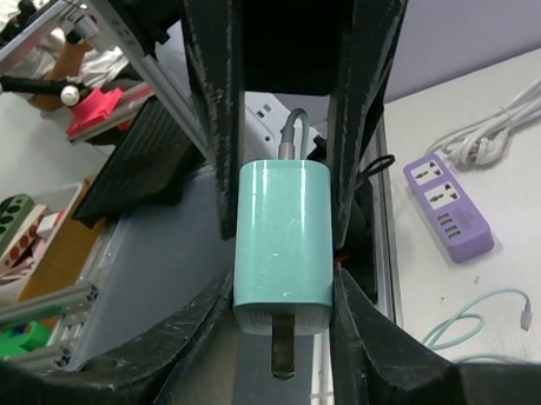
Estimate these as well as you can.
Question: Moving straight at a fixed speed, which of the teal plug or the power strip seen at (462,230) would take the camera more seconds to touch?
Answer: The power strip

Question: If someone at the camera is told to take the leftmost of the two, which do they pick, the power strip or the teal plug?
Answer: The teal plug

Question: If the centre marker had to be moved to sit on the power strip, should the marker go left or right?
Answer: Right

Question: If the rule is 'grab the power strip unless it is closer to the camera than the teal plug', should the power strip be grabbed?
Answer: Yes

